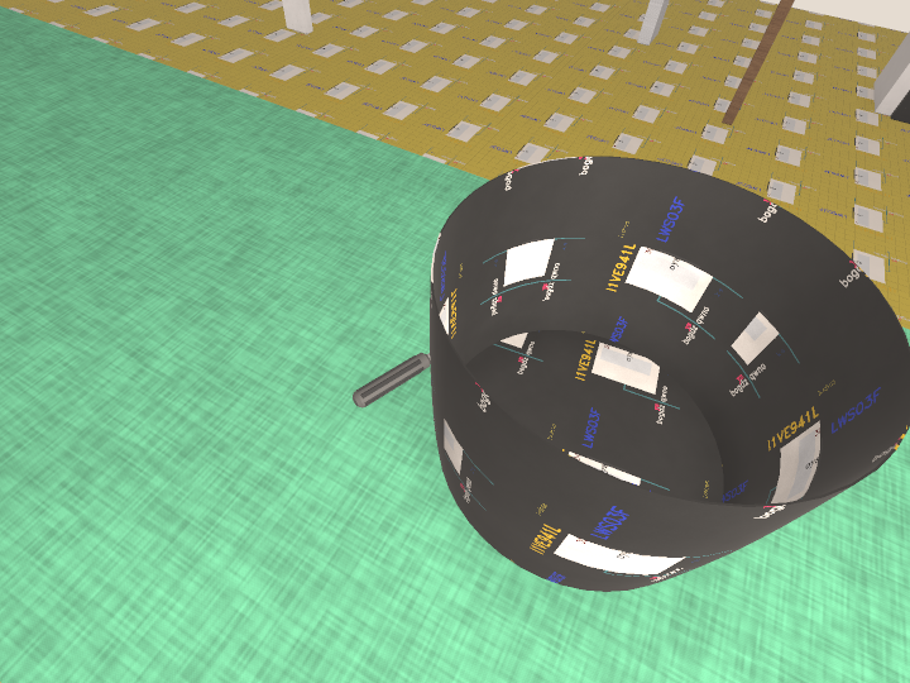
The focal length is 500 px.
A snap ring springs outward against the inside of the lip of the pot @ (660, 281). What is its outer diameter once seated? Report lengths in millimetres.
253 mm
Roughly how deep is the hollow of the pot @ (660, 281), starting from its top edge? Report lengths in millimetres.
179 mm
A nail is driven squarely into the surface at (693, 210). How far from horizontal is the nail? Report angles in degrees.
1°
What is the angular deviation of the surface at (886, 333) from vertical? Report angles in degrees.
0°
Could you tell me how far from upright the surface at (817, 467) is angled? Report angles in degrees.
2°
